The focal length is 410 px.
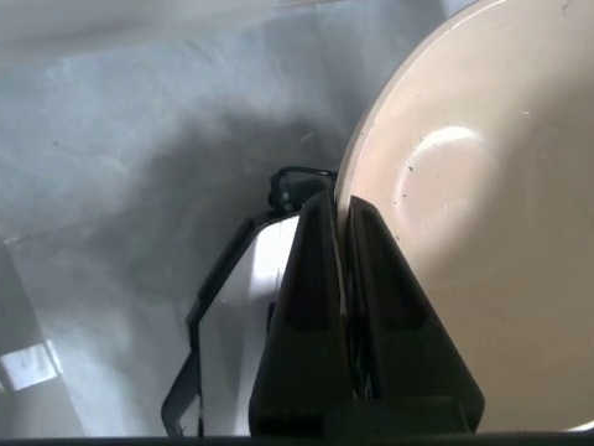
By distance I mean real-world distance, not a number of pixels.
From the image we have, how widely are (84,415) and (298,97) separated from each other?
25.30 inches

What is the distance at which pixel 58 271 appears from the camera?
2.011 ft

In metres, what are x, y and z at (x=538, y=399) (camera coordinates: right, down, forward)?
(0.096, 0.070, 0.154)

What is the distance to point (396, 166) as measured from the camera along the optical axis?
0.559 ft

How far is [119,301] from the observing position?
2.135 ft

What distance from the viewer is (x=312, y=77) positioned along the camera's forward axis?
0.67 metres

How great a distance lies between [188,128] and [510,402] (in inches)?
22.77

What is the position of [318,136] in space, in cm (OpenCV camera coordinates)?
(3.7, -14.8, 69.5)

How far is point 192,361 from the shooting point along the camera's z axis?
1.627 feet

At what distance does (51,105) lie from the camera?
0.56 m

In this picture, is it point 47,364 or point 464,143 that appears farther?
point 47,364

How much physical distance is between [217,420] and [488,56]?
1.676 ft

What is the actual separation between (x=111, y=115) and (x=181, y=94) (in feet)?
0.34

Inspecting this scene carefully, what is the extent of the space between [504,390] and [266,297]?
34.8 centimetres

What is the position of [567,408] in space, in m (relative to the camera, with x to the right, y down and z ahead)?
(0.105, 0.072, 0.150)

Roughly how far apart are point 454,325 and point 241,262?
0.33m

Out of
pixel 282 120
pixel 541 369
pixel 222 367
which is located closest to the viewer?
pixel 541 369

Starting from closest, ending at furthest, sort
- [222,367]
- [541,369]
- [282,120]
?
1. [541,369]
2. [222,367]
3. [282,120]

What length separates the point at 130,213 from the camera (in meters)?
0.63

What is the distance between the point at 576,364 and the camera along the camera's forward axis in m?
0.16

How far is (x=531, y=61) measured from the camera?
15.3 centimetres
